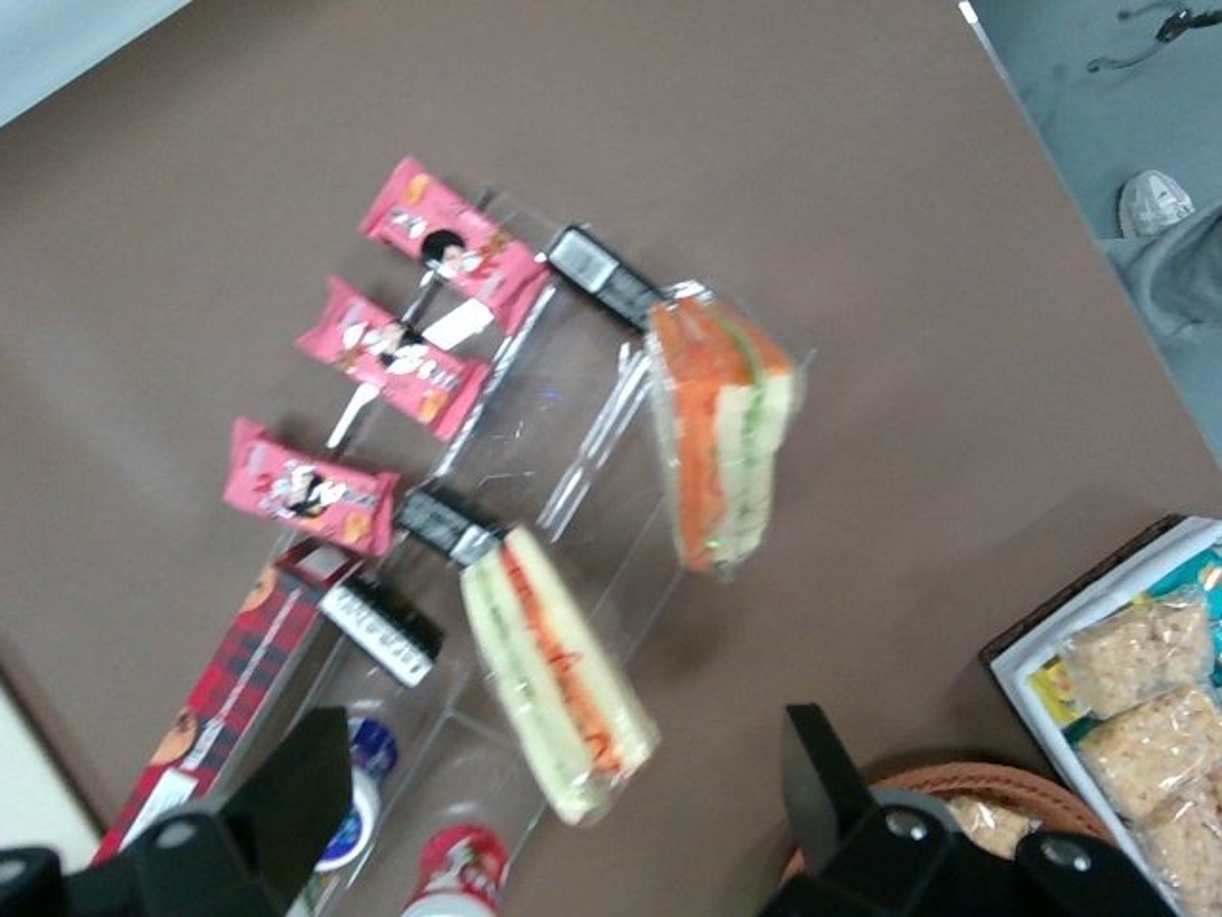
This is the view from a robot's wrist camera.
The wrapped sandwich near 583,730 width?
Something like 2.2 inches.
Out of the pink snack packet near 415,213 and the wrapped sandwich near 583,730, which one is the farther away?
The pink snack packet is the farther one.
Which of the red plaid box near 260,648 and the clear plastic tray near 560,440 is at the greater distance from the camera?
The clear plastic tray is further away.
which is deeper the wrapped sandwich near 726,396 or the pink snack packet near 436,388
The pink snack packet, by depth.
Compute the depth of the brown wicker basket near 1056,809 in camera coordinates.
The camera is 22.3 inches from the brown wicker basket near 1056,809.
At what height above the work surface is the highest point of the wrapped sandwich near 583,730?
It reaches 10.0 inches.
